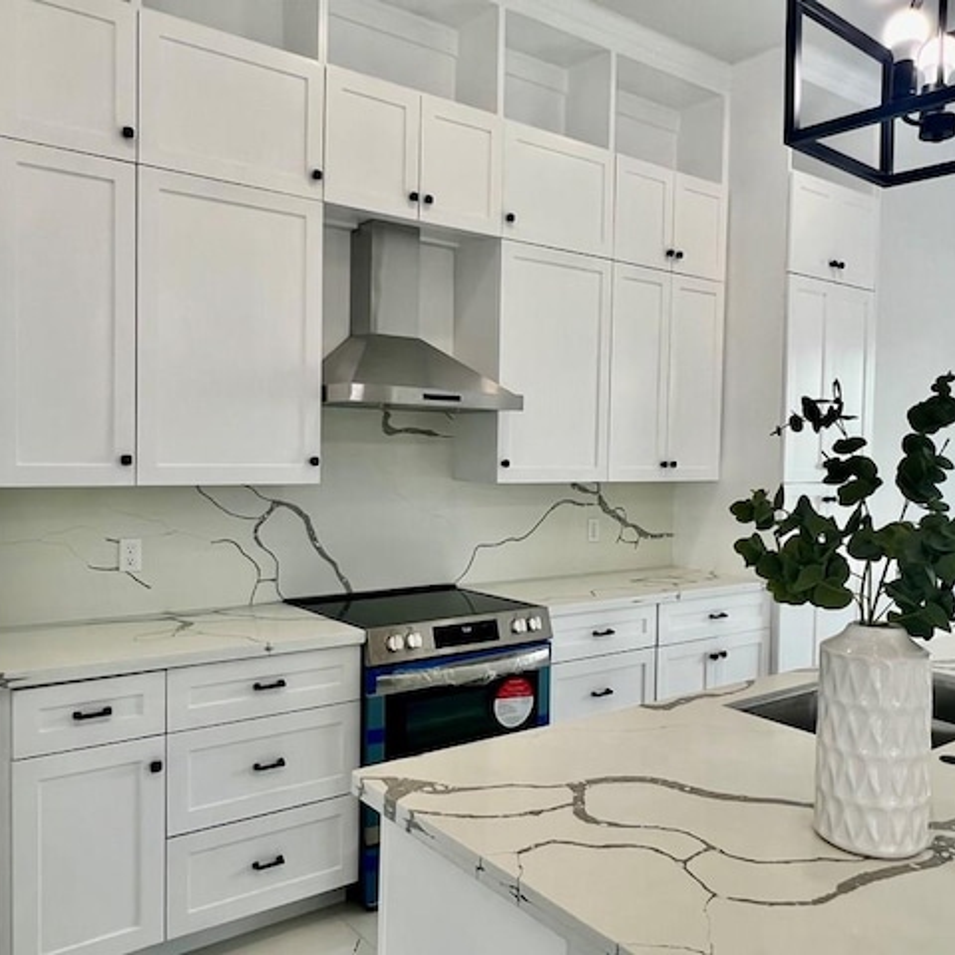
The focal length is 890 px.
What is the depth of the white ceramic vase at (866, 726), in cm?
121.4
